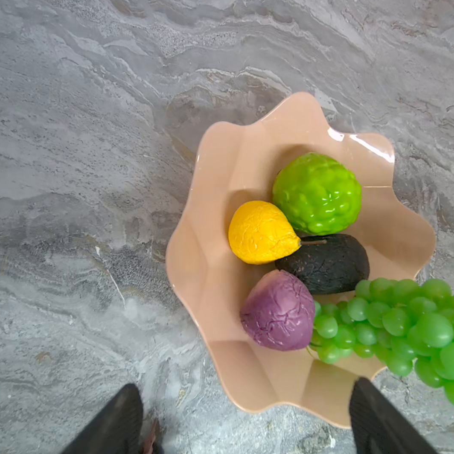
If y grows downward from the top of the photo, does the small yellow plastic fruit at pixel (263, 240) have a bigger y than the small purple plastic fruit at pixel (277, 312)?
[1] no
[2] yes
1
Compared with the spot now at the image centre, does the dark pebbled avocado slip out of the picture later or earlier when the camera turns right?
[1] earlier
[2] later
2
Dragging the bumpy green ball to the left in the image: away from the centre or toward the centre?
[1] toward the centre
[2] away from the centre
1
